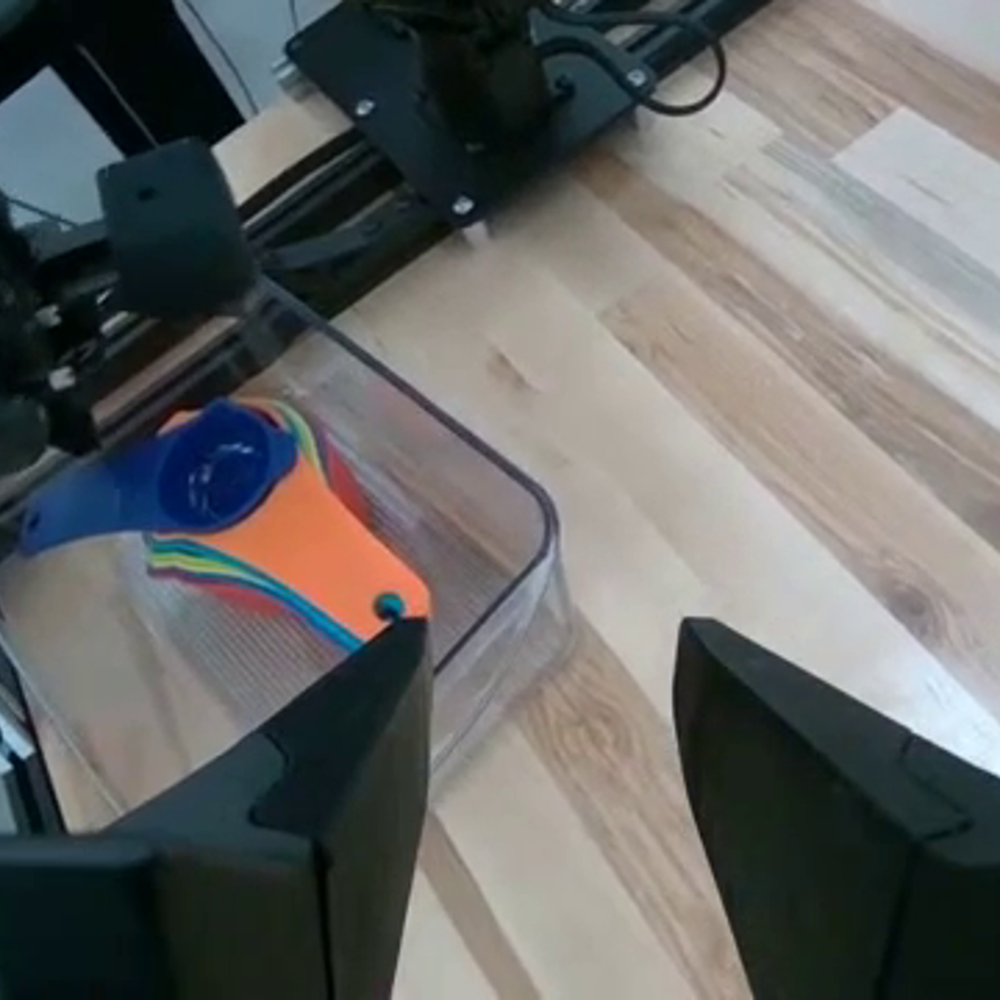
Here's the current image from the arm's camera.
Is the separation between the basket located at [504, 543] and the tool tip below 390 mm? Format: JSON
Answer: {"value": true}
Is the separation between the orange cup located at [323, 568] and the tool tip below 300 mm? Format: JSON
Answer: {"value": true}
